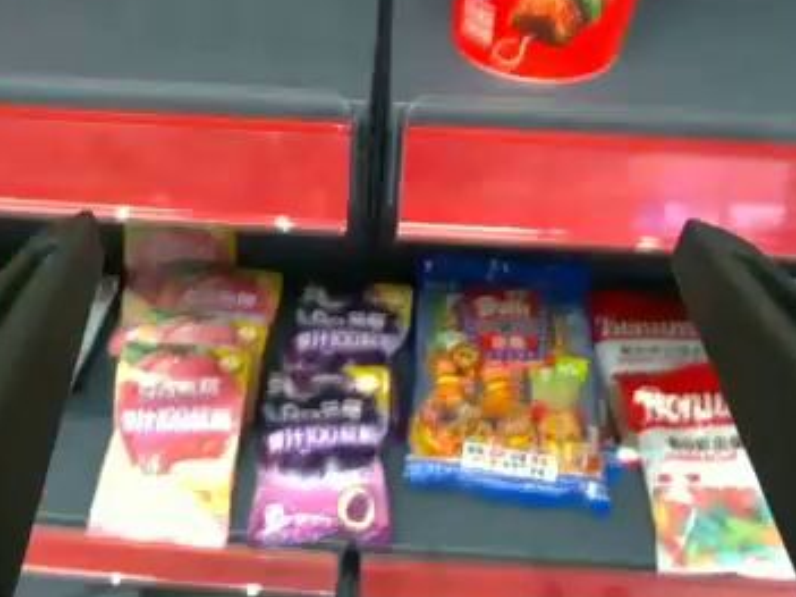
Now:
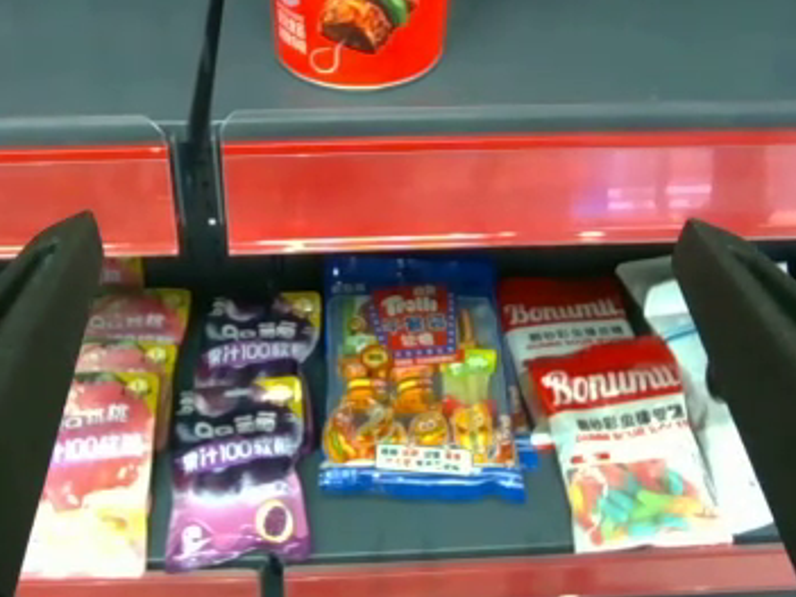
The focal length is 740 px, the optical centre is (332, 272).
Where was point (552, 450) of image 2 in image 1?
[638, 466]
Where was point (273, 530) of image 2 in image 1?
[355, 515]
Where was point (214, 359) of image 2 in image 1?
[304, 343]
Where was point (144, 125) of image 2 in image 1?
[332, 102]
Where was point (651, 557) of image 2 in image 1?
[737, 584]
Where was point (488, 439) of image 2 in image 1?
[576, 448]
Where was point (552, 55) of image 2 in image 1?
[731, 62]
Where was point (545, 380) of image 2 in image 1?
[637, 394]
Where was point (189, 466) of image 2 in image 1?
[275, 445]
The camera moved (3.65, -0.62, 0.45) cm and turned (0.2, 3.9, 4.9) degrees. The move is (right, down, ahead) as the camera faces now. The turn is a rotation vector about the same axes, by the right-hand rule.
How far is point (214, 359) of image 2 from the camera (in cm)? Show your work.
Same point in image 1: (304, 343)
Lens distortion: small
Corrected for the turn = (304, 343) rotated by (-0.2, -3.9, -4.9) degrees = (260, 350)
Disparity in x = 260 - 214 = 46 px
Pixels from centre = 260 - 332 = -72 px
Depth = (focal length · move right - pixels from centre · move ahead) / disparity = (740 · 3.65 - (-72) · 0.45) / 46 = (2701 - (-32.4)) / 46 = 2733.4 / 46 = 59.4 cm
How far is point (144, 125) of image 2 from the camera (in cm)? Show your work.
Same point in image 1: (332, 102)
Lens distortion: small
Corrected for the turn = (332, 102) rotated by (-0.2, -3.9, -4.9) degrees = (267, 107)
Disparity in x = 267 - 144 = 123 px
Pixels from centre = 267 - 332 = -65 px
Depth = (focal length · move right - pixels from centre · move ahead) / disparity = (740 · 3.65 - (-65) · 0.45) / 123 = (2701 - (-29.25)) / 123 = 2730.25 / 123 = 22.2 cm
